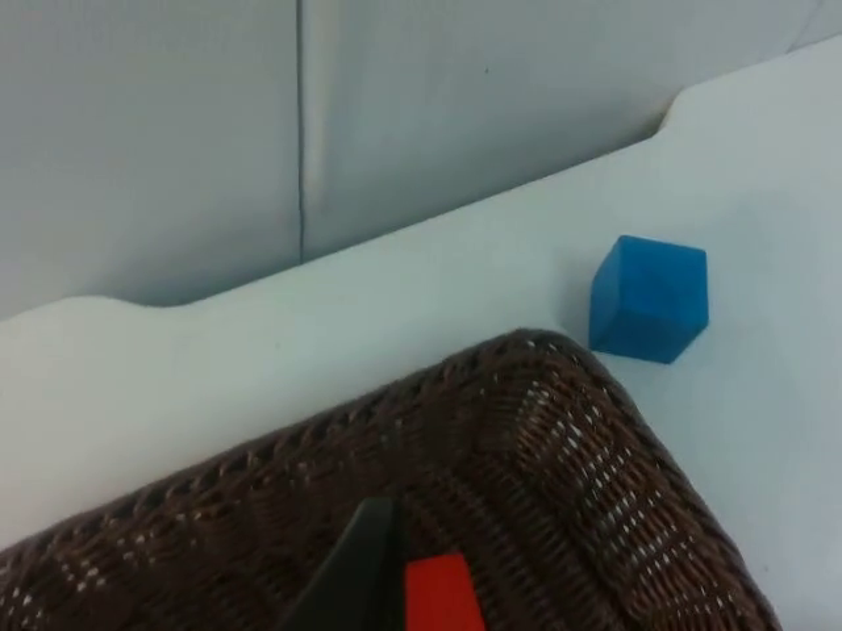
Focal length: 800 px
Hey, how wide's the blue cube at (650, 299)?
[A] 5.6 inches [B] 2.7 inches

B

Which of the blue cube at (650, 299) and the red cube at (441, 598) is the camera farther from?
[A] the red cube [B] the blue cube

B

